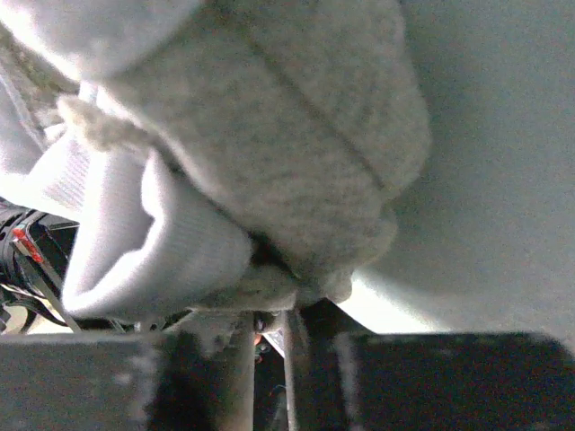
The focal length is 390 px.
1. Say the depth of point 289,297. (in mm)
Its depth is about 95 millimeters.
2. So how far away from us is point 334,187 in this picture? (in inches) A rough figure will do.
3 inches.
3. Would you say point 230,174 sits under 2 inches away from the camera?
no
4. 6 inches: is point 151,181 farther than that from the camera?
no
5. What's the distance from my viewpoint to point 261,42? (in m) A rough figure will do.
Point 261,42 sits about 0.06 meters away.
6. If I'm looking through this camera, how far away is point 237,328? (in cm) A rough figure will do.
It's roughly 9 centimeters from the lens.
